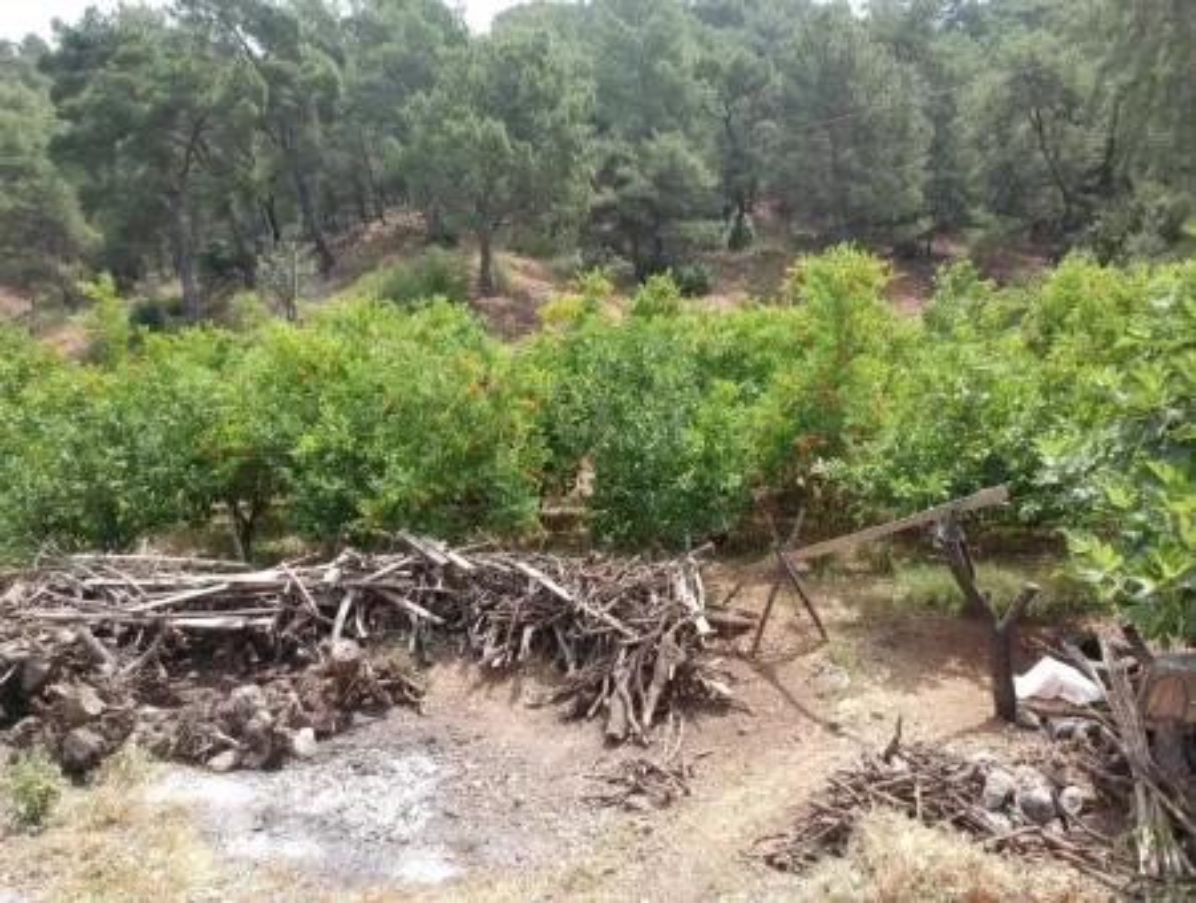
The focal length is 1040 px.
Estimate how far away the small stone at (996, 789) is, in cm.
783.2
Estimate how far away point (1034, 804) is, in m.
7.738
